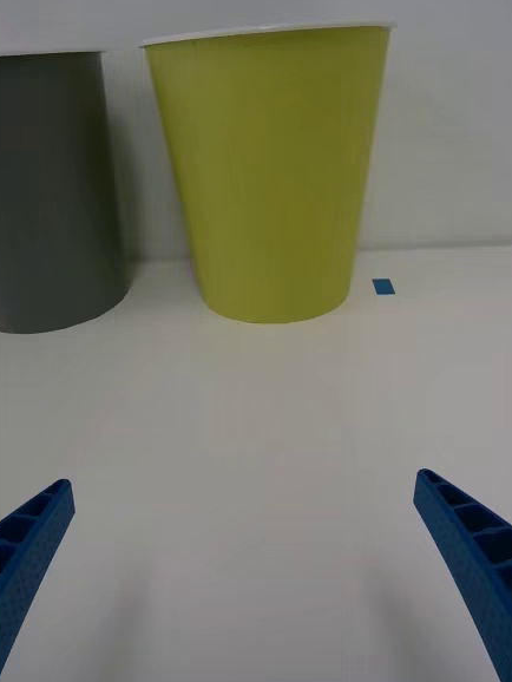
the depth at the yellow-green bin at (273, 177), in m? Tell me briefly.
The yellow-green bin at (273, 177) sits 0.359 metres from the camera.
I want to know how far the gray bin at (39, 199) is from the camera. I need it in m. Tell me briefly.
The camera is separated from the gray bin at (39, 199) by 0.383 metres.
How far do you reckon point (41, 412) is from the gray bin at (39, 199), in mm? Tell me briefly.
The direct distance between point (41, 412) and the gray bin at (39, 199) works out to 178 millimetres.
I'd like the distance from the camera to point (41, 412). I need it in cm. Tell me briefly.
The range from the camera to point (41, 412) is 34.0 centimetres.
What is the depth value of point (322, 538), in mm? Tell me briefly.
Point (322, 538) appears at a camera distance of 240 millimetres.
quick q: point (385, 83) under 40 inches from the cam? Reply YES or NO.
YES
